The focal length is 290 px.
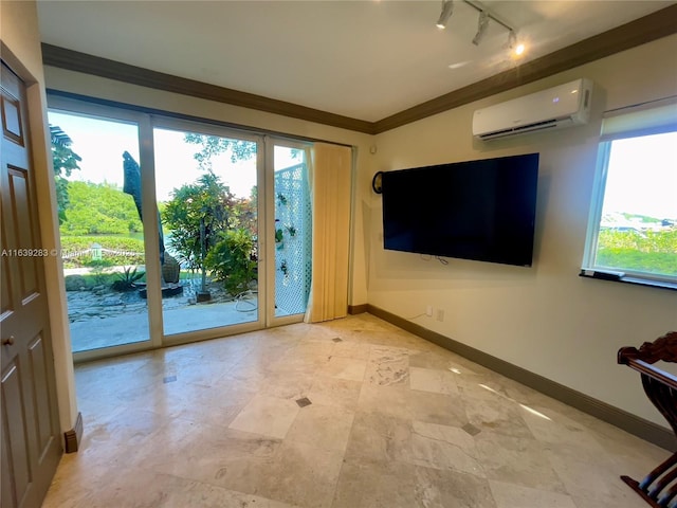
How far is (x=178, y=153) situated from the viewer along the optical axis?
116 inches

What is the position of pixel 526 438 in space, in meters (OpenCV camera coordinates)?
(1.21, 1.19, 1.87)

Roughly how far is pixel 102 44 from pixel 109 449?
9.37 feet

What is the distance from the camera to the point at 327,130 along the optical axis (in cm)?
360

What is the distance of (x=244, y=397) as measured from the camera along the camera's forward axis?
224 cm

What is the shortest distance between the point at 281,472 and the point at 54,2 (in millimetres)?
3123

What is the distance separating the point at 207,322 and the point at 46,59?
2.68 meters

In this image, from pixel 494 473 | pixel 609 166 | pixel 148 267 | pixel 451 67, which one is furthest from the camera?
pixel 148 267

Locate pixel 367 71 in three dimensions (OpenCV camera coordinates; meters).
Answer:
(0.25, -1.59, 2.52)

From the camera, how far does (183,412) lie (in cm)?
205

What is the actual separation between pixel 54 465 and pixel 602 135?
3.88m

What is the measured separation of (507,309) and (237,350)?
264cm

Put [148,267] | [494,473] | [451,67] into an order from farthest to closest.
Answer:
[148,267] > [451,67] > [494,473]

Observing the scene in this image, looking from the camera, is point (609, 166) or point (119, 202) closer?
point (609, 166)

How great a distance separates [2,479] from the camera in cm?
108

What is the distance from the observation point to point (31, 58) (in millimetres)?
1377

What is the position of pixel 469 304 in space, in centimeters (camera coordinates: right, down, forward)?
(131, 50, 289)

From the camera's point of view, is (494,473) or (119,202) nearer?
(494,473)

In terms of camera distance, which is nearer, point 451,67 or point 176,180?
point 451,67

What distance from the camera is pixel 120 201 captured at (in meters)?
2.73

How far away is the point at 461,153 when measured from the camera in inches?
113

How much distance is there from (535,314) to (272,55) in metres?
3.01

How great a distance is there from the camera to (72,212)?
2.54 m
